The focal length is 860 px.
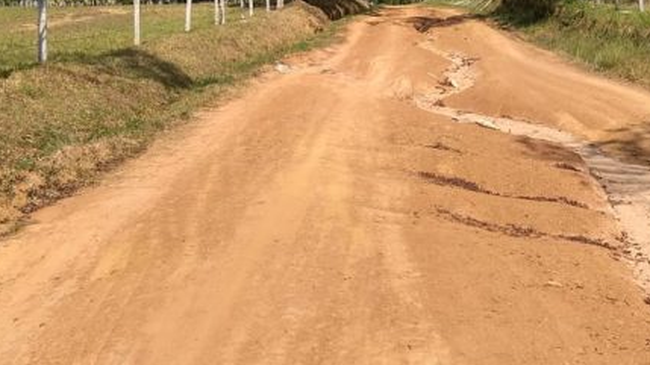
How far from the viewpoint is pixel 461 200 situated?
301 inches

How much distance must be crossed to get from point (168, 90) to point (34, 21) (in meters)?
30.5

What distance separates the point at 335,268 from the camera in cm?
585

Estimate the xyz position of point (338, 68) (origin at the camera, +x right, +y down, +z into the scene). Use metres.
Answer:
(0.35, -2.66, 20.00)

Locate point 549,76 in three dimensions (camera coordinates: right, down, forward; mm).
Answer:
(4442, -2095, 16462)

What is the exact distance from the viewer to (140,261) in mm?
6357

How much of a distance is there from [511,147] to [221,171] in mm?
3611

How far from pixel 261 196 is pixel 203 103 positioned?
21.3ft

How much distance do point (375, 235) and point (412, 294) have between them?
1.22 metres

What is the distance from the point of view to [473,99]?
14.5m

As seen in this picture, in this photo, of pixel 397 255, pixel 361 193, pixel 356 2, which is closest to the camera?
pixel 397 255

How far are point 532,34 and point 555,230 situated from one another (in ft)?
67.7

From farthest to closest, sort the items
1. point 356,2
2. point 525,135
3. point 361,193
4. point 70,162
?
1. point 356,2
2. point 525,135
3. point 70,162
4. point 361,193

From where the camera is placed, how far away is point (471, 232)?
22.1 feet

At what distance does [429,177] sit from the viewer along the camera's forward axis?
27.6 feet

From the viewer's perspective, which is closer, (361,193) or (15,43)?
(361,193)

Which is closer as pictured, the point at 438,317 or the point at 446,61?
the point at 438,317

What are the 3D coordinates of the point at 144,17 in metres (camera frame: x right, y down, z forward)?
(-8.96, -8.37, 44.16)

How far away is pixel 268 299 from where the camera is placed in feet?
17.7

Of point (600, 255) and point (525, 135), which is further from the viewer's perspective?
point (525, 135)

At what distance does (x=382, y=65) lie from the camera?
20.0 metres

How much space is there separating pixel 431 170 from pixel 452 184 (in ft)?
1.63

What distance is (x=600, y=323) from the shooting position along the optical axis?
5090 mm
